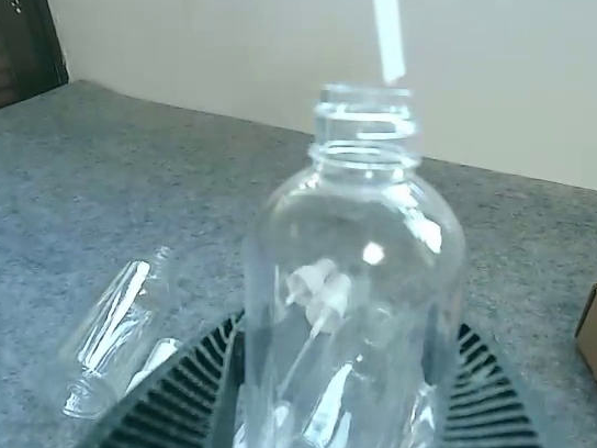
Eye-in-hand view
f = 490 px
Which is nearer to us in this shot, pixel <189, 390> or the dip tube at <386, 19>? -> Pixel <189, 390>
